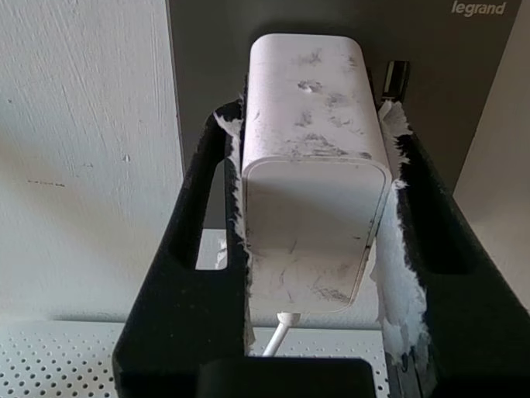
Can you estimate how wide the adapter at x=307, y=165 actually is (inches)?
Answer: 1.2 in
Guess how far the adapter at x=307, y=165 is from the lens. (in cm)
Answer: 10.0 cm
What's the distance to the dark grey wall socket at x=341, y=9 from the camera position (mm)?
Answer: 134 mm
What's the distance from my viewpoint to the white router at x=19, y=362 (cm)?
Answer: 21.2 cm
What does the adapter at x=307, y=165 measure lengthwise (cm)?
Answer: 7.2 cm
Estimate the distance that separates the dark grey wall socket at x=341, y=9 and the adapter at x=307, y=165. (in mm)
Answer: 54 mm
